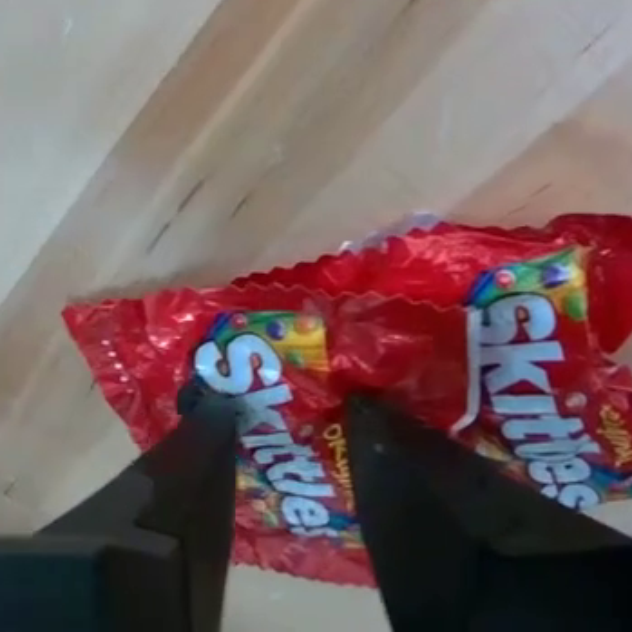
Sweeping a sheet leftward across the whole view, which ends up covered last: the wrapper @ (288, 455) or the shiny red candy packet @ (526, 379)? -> The wrapper
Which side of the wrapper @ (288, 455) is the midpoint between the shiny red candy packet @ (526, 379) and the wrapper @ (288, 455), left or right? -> Right
